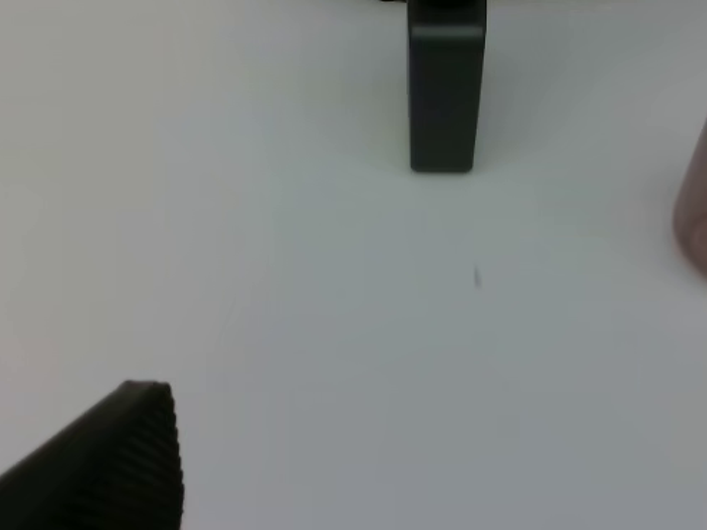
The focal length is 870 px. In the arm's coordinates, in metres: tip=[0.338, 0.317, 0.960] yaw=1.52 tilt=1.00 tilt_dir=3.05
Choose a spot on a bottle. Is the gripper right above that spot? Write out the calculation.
Bottle: pixel (445, 72)
Spot straight below the gripper: below the picture
Error right in the picture ≈ 0.014 m
Error up in the picture ≈ 0.213 m
Picture right, in the arm's axes = (cos(yaw), sin(yaw)) = (cos(1.52), sin(1.52)) = (0.051, 0.999)
Picture up, in the arm's axes = (-sin(yaw), cos(yaw)) = (-0.999, 0.051)
Move = error right × picture right + error up × picture up = 0.014 × (0.051, 0.999) + 0.213 × (-0.999, 0.051) = (-0.212, 0.025) m
New position = tip + move = (0.338, 0.317) + (-0.212, 0.025) = (0.126, 0.342) m
Length of the move = √((-0.212)² + 0.025²) = 0.213 m
Lined up (within 0.02 m)? 0.213 ≥ 0.02, so no
